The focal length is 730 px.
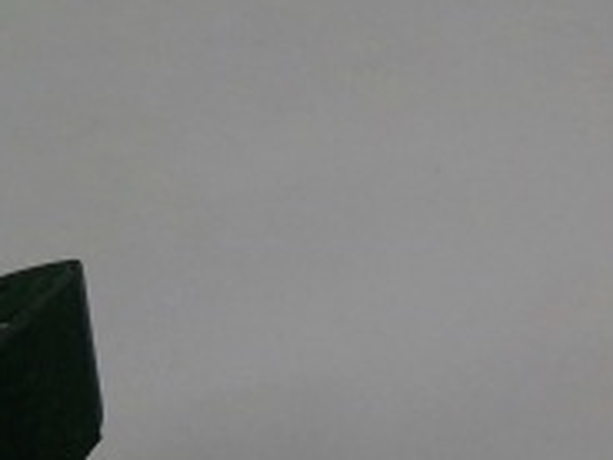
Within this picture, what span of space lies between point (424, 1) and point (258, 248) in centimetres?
19.2

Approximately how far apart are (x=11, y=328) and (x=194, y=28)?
0.928ft

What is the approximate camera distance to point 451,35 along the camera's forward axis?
36.0 centimetres

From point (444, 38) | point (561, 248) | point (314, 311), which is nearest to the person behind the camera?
point (314, 311)

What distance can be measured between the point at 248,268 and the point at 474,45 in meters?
0.181

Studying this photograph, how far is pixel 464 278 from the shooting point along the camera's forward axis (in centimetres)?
25.2

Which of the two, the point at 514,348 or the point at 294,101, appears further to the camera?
the point at 294,101

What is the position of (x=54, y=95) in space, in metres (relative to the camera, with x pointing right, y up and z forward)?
(-0.097, 0.052, 0.302)

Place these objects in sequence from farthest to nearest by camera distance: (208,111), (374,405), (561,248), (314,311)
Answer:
(208,111), (561,248), (314,311), (374,405)

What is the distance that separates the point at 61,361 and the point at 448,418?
6.00 inches

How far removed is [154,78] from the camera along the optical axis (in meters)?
0.315

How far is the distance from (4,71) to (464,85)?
193mm

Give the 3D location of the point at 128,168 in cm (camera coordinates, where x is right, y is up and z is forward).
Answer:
(-6.4, 2.2, 27.7)

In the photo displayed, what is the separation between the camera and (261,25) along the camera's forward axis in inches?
13.74

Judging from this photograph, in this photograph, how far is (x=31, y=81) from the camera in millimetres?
306

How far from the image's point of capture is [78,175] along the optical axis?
0.273 m

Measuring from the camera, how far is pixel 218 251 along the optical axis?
0.828 feet

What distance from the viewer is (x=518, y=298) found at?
248mm

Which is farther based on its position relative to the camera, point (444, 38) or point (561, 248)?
point (444, 38)

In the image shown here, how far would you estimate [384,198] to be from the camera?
0.276m

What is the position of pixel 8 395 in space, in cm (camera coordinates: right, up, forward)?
(-3.0, -1.7, 7.6)

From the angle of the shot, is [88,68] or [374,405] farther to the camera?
[88,68]

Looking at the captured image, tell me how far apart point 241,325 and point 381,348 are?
4.5 cm
